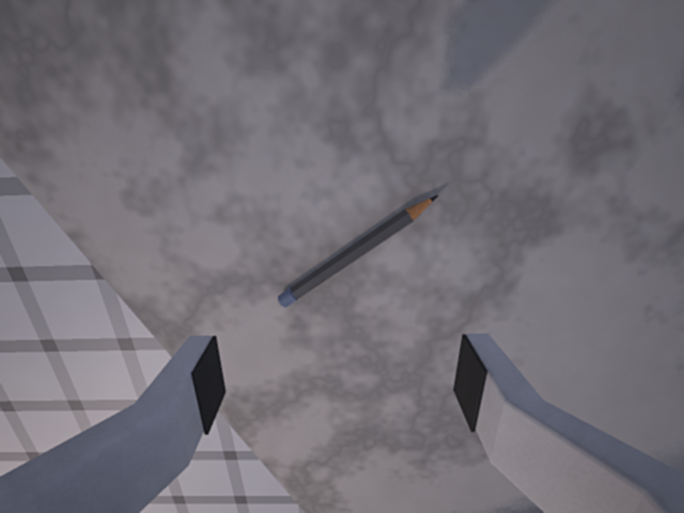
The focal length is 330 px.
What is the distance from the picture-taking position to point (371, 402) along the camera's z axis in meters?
0.20

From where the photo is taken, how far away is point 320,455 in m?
0.22

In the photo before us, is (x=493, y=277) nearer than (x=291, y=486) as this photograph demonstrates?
Yes

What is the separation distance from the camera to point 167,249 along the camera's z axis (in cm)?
16.6

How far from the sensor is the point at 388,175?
5.89 inches

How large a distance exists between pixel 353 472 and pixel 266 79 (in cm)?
24.0

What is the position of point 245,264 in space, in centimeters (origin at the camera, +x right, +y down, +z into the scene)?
(-4.9, 0.4, 16.8)

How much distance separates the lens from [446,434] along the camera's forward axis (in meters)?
0.21

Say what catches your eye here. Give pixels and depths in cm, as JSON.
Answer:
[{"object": "pencil", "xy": [353, 252], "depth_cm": 15.6}]

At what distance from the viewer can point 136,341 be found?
0.621 feet

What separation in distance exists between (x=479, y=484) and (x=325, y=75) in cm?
26.7

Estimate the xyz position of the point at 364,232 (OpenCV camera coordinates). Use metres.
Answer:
(0.011, -0.012, 0.160)

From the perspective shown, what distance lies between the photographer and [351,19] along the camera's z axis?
0.13 m

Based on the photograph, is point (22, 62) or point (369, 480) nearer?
point (22, 62)

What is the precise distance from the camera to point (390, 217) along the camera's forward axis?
0.16 metres

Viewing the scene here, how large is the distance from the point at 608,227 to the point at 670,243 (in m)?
0.03

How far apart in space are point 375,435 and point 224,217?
0.533 ft

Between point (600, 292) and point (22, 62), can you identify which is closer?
point (22, 62)
